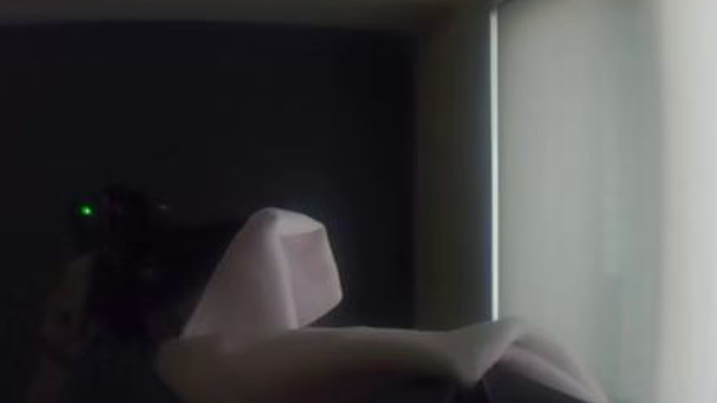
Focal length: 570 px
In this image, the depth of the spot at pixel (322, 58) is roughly 1.87 m.
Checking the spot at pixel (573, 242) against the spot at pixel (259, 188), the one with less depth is the spot at pixel (573, 242).
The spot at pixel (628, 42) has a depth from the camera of 0.97 m.
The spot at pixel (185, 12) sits 1.72 m from the camera.
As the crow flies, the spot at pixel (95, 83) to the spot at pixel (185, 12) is 0.37 m.
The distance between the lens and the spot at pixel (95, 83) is 1.72 m.
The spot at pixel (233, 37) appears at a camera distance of 1.81 m.
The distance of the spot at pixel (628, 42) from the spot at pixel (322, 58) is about 1.11 m.
